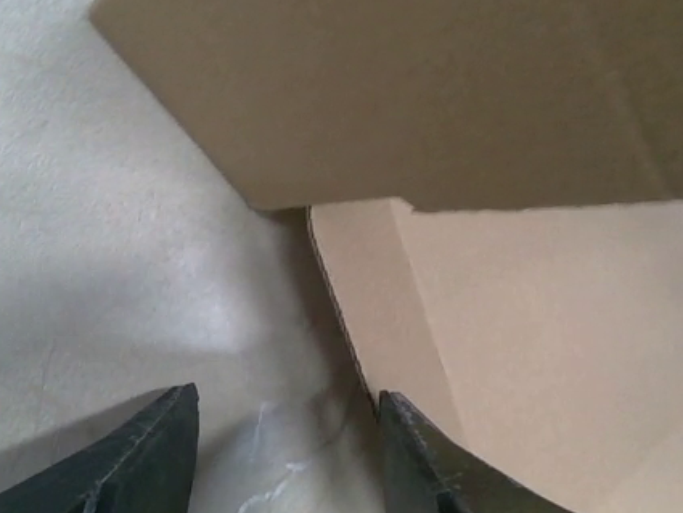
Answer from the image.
Find the distance between pixel (12, 296) and the camera. I need it in mm. No need to be exact. 126mm
Find the distance between pixel (81, 476) and the camera. I need it in mm. No need to be exact. 88mm
Find the distance between pixel (92, 475) and the camera. I need it in mm. No need to be exact. 89mm
Find the distance between pixel (392, 430) and the camera. I need it in mm. No need to be exact. 119mm
